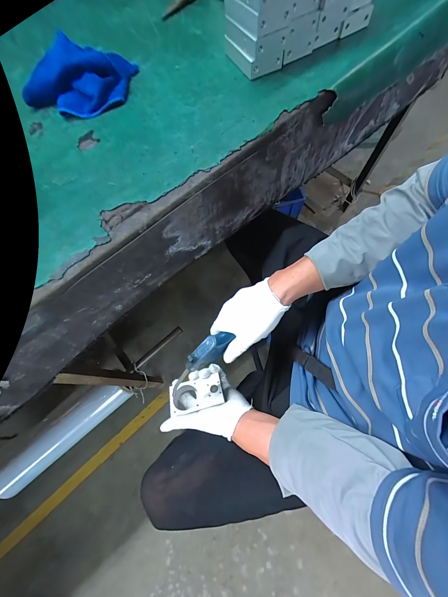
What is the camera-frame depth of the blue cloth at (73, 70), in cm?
38.1
